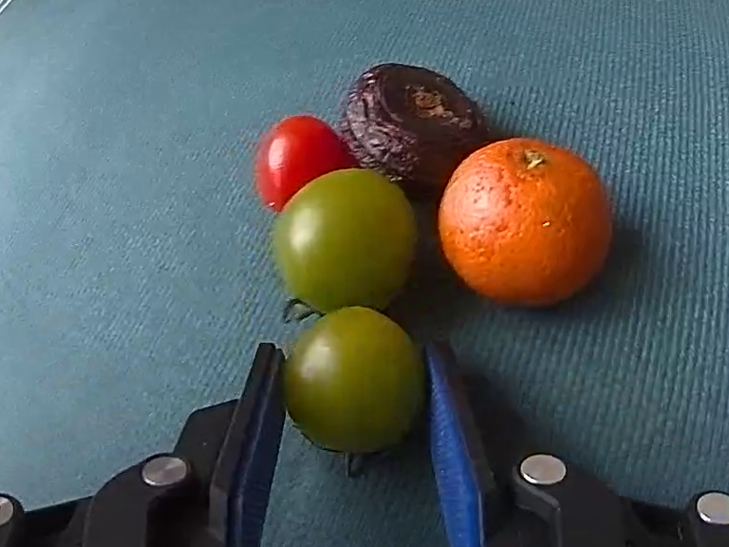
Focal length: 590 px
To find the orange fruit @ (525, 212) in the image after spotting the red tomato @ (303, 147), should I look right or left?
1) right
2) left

1

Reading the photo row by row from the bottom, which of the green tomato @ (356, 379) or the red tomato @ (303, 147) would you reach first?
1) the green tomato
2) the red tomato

1

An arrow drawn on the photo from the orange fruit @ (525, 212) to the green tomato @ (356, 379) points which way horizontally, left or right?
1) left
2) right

1

